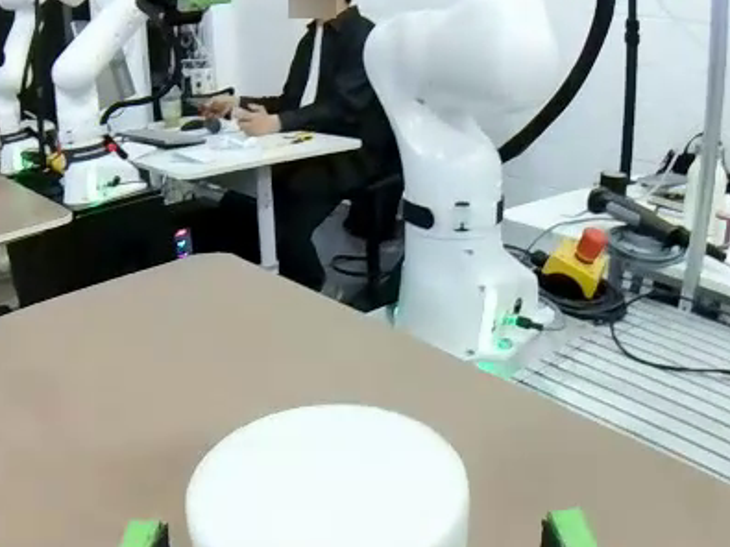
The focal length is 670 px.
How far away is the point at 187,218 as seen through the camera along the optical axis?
8.613 feet

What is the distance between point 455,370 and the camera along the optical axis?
1.619 feet

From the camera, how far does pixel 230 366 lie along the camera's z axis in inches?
20.18

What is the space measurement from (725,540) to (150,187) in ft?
5.304

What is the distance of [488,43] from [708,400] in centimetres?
45.7

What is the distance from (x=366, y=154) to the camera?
2398 millimetres

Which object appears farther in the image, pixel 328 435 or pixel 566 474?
pixel 566 474

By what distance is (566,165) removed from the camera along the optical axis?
2.905m

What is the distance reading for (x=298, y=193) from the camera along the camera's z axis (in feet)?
8.070

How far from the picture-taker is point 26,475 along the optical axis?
1.254 ft

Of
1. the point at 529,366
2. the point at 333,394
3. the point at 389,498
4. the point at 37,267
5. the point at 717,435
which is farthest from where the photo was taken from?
the point at 37,267

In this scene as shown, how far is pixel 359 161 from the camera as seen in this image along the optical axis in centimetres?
243.6

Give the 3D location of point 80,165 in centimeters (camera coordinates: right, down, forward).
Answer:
(-71.8, -28.7, 158.1)

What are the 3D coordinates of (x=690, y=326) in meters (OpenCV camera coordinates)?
(0.456, 0.065, 0.861)

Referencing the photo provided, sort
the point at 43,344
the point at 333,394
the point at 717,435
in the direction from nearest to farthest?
1. the point at 333,394
2. the point at 43,344
3. the point at 717,435

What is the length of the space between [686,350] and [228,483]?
806 millimetres

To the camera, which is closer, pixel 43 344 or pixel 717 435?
pixel 43 344

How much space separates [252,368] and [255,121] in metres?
1.777

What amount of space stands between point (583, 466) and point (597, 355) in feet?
1.438

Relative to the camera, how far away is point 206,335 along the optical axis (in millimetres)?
565

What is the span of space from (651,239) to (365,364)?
0.686 m

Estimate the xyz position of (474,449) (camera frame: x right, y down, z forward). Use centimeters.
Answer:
(6.8, 10.9, 40.1)

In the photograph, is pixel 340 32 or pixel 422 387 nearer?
pixel 422 387
